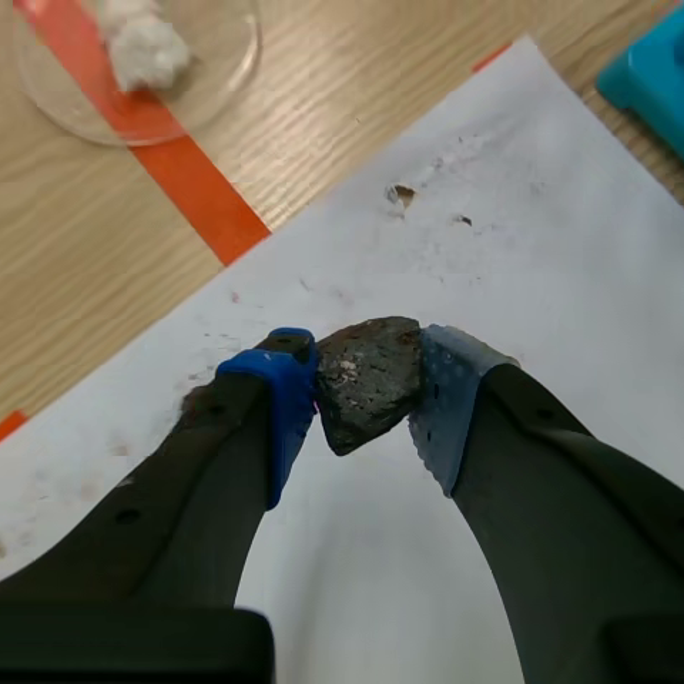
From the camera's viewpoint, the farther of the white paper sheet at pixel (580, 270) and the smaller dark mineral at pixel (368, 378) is the white paper sheet.
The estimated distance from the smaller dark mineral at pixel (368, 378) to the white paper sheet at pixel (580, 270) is 3.9 inches.
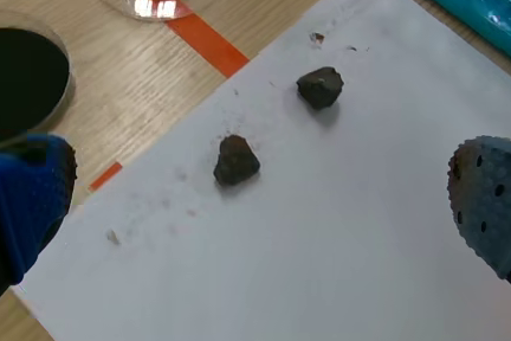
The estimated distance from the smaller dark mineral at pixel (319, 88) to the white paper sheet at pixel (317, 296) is 4.4 inches.
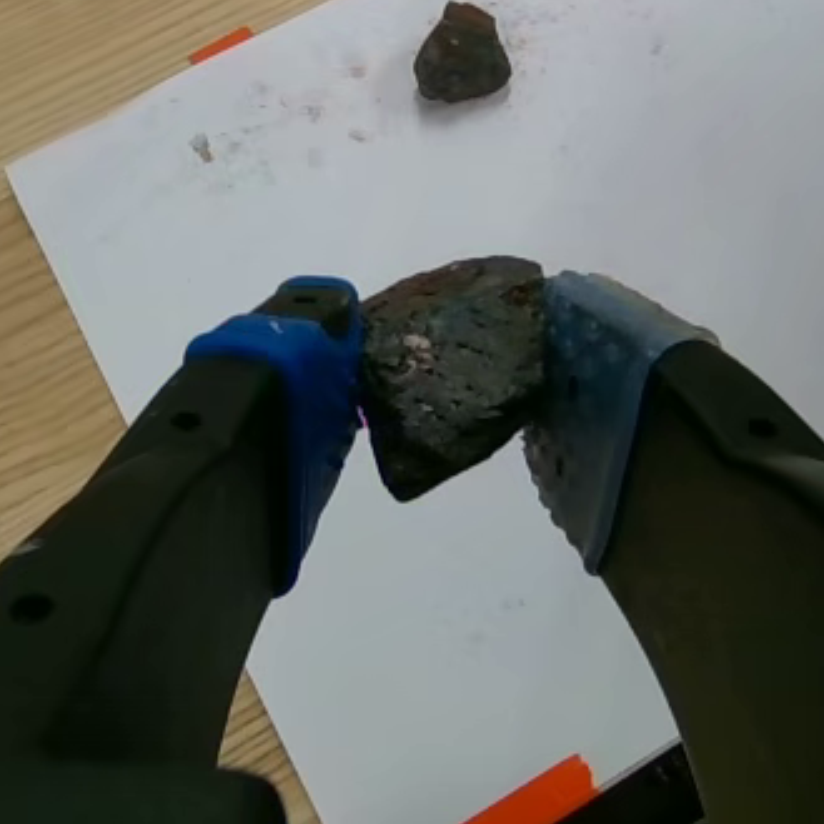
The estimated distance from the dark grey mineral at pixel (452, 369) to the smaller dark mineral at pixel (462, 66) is 5.7 inches.
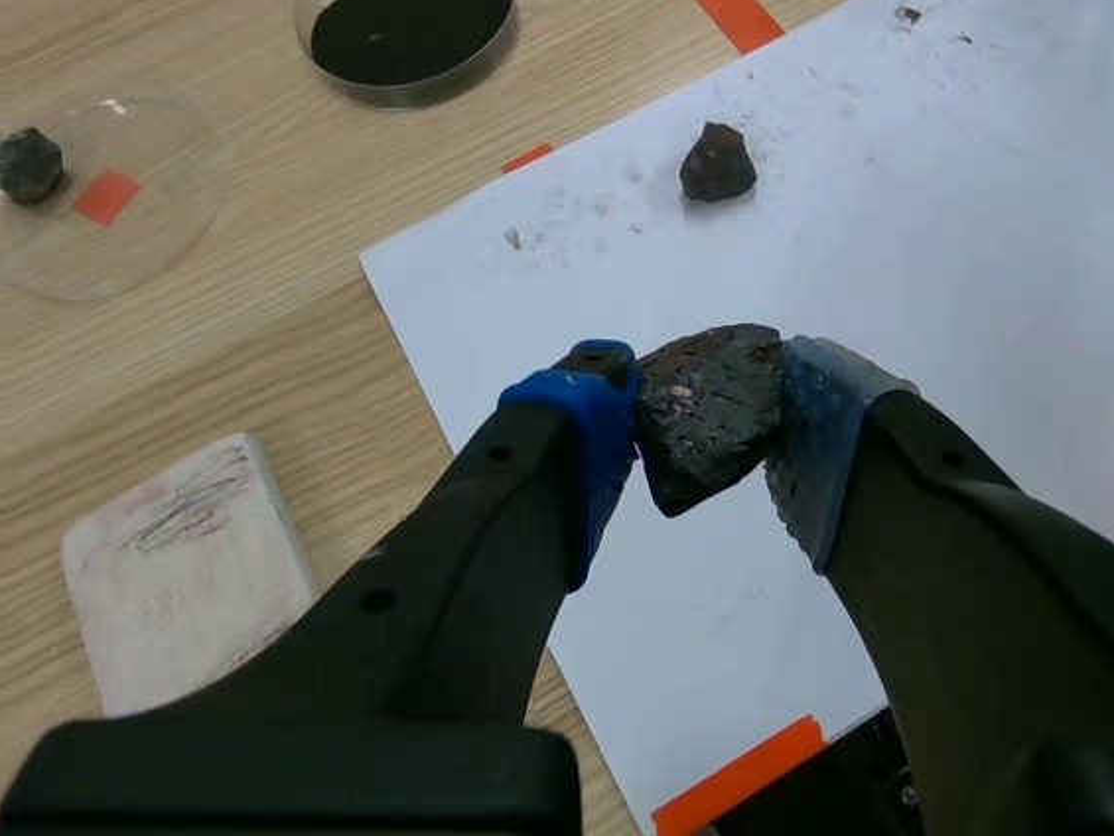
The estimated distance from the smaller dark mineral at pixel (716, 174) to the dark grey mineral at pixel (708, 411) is 5.8 inches.
